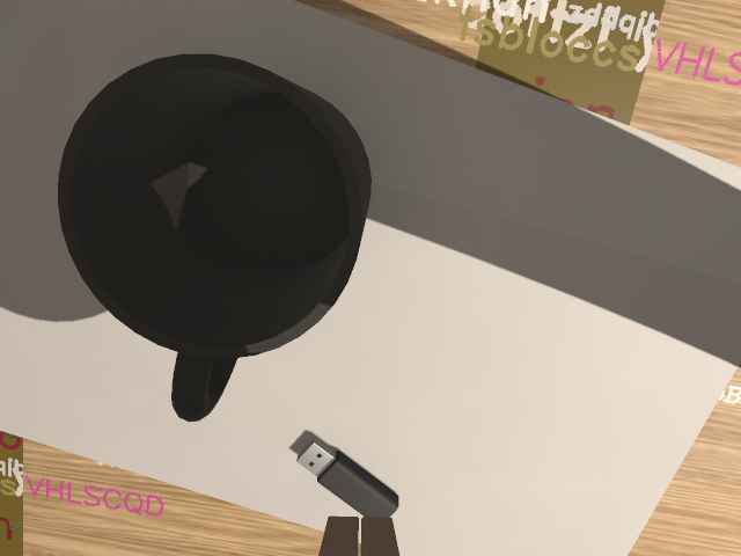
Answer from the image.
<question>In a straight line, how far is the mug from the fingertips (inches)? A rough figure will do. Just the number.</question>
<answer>5</answer>
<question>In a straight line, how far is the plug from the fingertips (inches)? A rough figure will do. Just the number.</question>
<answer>4</answer>
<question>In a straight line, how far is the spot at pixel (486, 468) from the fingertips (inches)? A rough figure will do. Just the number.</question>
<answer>5</answer>
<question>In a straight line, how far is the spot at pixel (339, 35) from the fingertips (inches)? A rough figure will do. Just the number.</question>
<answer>6</answer>
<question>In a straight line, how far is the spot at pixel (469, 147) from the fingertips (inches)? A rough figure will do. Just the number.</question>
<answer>5</answer>
